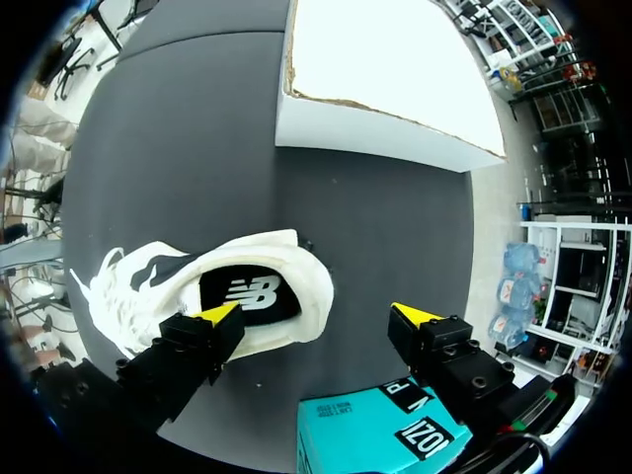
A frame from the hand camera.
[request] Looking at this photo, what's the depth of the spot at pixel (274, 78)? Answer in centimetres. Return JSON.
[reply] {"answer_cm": 21.0}
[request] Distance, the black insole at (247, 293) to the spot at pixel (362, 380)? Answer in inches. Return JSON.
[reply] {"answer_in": 8.8}
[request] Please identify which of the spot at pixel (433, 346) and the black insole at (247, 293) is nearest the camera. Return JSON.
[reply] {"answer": "spot at pixel (433, 346)"}
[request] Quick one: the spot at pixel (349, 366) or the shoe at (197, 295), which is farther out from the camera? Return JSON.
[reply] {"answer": "spot at pixel (349, 366)"}
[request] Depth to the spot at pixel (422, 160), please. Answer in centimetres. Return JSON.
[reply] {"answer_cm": 24.5}
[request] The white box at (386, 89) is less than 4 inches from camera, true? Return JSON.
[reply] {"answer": false}
